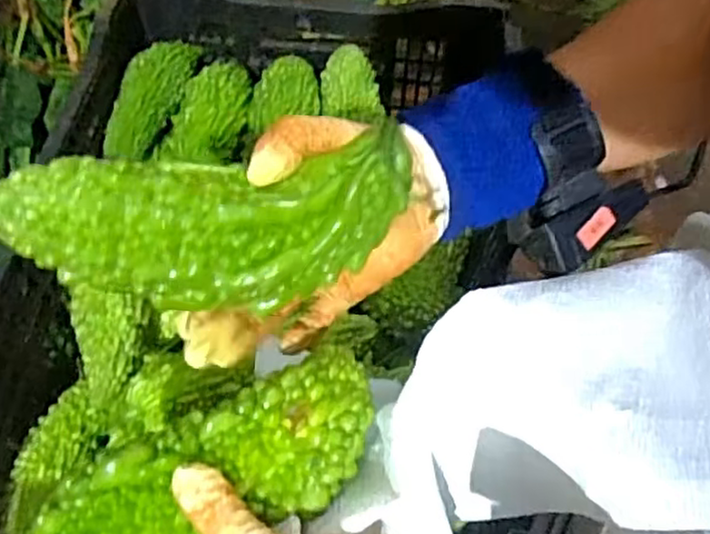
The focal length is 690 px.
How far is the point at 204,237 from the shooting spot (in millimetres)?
288

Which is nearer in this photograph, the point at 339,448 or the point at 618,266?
the point at 339,448

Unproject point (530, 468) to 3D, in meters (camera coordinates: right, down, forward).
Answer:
(0.083, 0.095, 0.328)

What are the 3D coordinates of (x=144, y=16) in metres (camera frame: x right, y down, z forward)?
(-0.208, -0.248, 0.687)

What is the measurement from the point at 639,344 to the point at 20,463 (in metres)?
0.47

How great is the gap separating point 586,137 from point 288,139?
0.520ft

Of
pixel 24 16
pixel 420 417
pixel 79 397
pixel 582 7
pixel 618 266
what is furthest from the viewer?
pixel 582 7

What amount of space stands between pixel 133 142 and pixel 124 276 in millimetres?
396

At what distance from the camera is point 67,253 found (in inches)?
11.02

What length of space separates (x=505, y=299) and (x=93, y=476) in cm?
20.5

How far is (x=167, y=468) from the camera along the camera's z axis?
0.29 meters

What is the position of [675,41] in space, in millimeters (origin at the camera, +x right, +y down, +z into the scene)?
(170, -119, 372)

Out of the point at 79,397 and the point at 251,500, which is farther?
the point at 79,397

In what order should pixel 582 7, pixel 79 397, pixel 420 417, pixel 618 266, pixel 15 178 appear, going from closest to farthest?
pixel 15 178 < pixel 420 417 < pixel 618 266 < pixel 79 397 < pixel 582 7

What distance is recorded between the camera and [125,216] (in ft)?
0.92

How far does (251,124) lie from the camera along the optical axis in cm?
66.1

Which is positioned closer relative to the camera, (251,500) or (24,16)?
(251,500)

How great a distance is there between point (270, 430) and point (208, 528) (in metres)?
0.05

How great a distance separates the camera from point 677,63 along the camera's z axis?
1.226ft

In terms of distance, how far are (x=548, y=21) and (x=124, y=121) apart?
626 millimetres

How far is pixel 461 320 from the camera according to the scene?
0.34 meters

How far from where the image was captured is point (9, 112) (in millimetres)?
713

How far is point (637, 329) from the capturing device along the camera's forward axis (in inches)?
13.09
